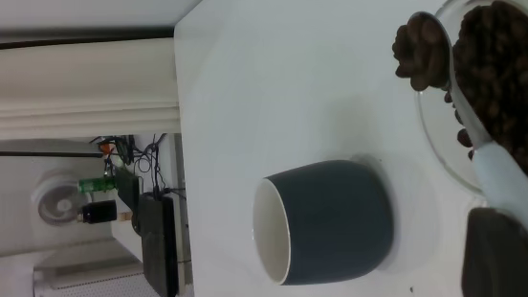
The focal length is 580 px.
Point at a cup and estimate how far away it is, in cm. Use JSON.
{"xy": [321, 215], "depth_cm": 40.6}
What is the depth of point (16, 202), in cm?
282.6
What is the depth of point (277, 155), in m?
0.631
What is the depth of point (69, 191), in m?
2.797
